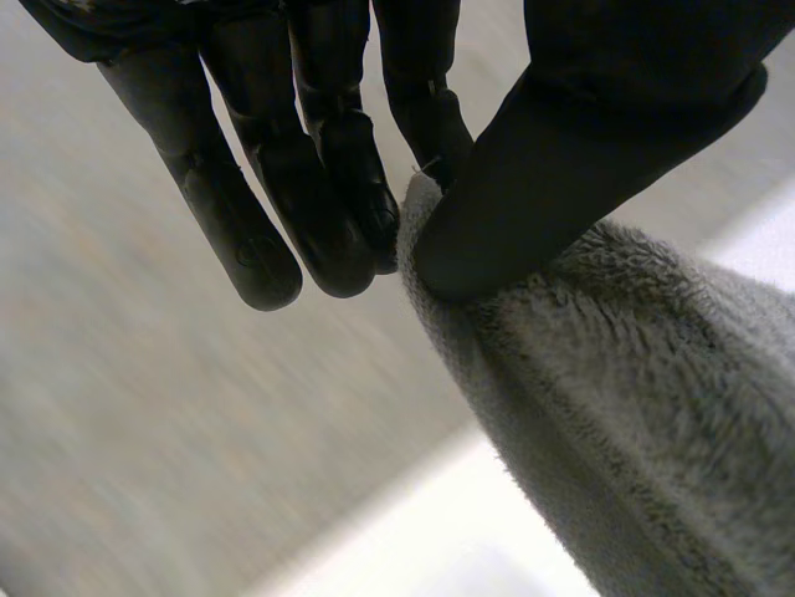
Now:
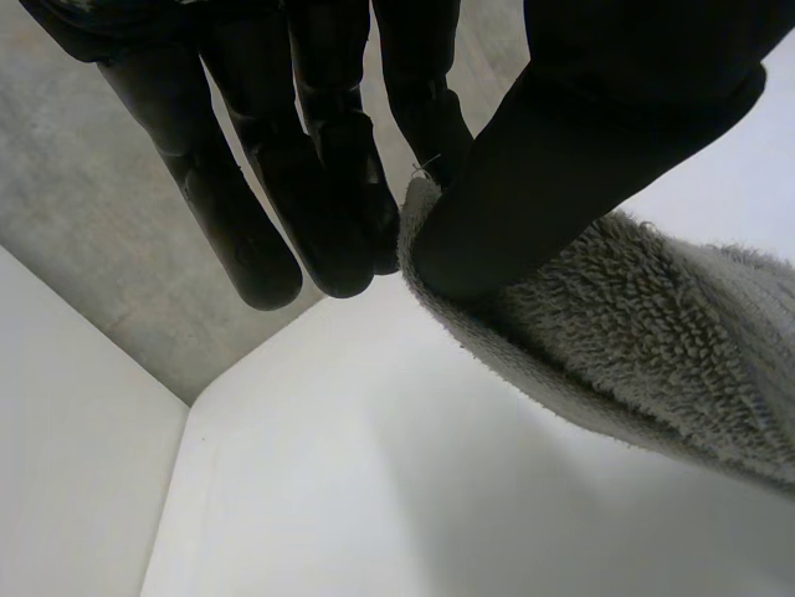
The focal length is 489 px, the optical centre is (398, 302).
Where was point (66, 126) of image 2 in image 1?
[42, 389]
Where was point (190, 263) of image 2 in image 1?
[146, 526]
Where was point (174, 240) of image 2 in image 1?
[132, 502]
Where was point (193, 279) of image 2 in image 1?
[146, 544]
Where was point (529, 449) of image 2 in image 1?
out of view
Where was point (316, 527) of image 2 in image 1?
out of view
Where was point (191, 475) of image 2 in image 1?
out of view
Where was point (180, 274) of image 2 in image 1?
[133, 539]
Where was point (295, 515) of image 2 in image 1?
out of view
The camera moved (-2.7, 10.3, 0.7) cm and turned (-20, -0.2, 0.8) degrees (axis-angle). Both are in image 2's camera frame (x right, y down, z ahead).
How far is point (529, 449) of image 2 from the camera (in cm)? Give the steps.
Match in image 1: out of view, so can't triangulate
Estimated depth ≈ 27.6 cm
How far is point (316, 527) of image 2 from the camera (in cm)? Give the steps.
Match in image 1: out of view, so can't triangulate
Estimated depth ≈ 33.1 cm
